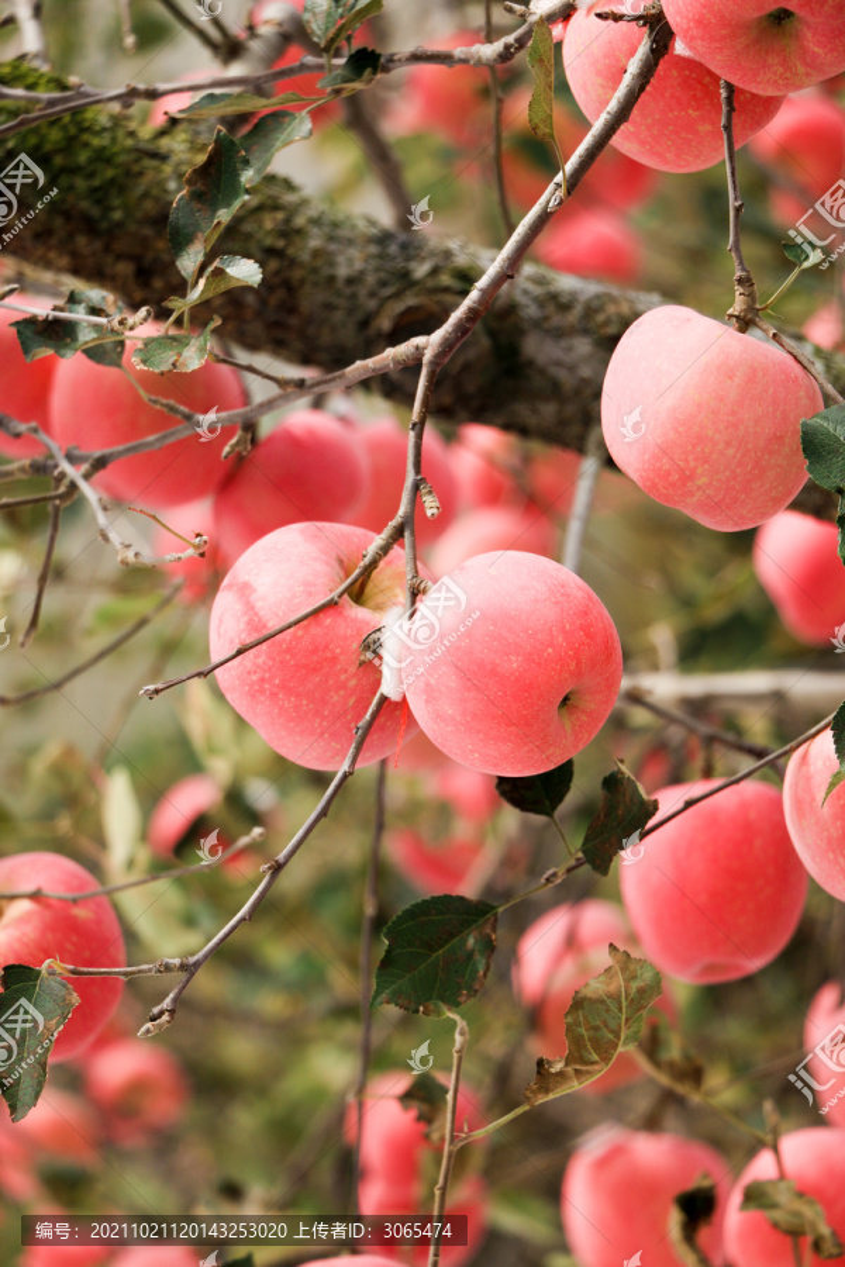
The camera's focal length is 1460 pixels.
Question: Quick check: width of the apple at x=310, y=653?
Answer: 82 millimetres

Question: Planning a pinch grasp on the background apple at x=706, y=417: how wide is it?
Answer: 72 millimetres

Question: What's the straight distance from the green leaf at x=599, y=1025 over to the background apple at x=706, y=417?
Answer: 207 millimetres

